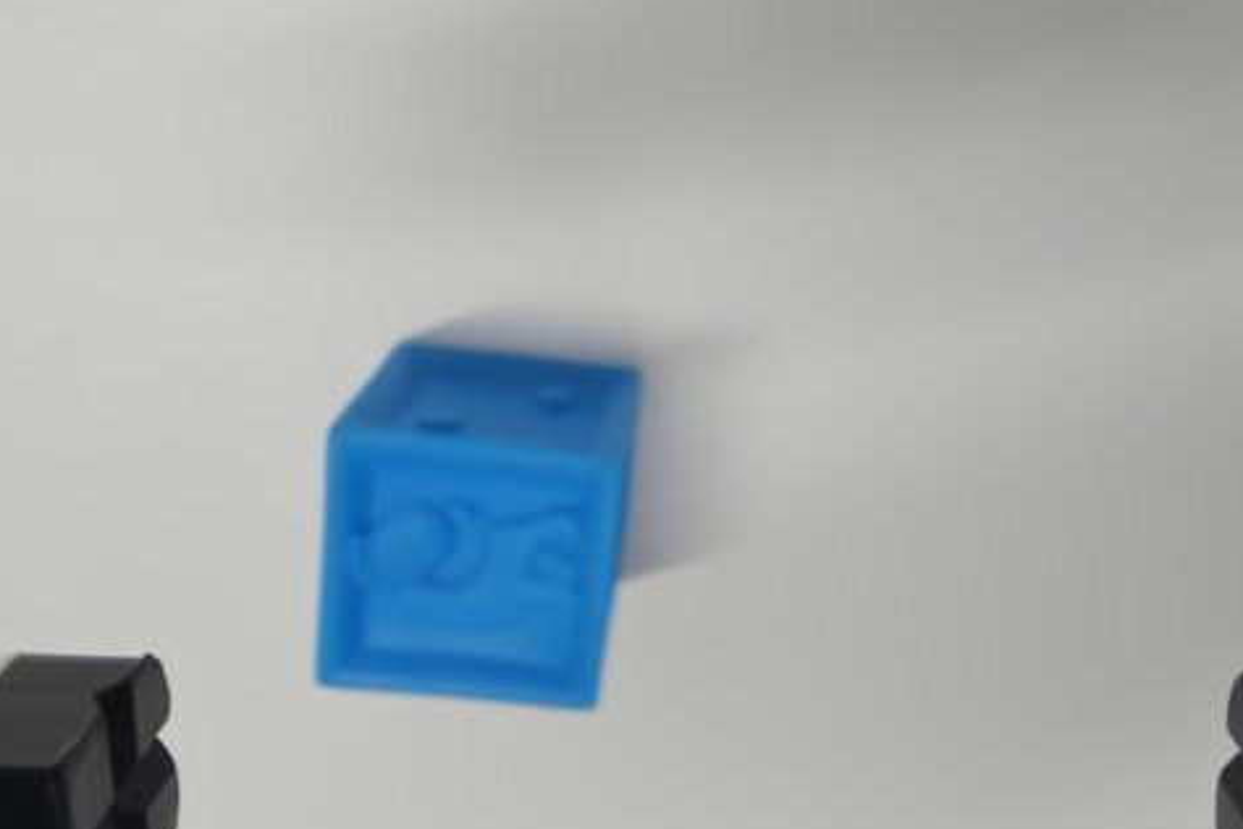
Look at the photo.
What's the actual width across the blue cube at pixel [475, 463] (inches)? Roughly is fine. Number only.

2

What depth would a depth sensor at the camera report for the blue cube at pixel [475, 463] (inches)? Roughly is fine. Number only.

10

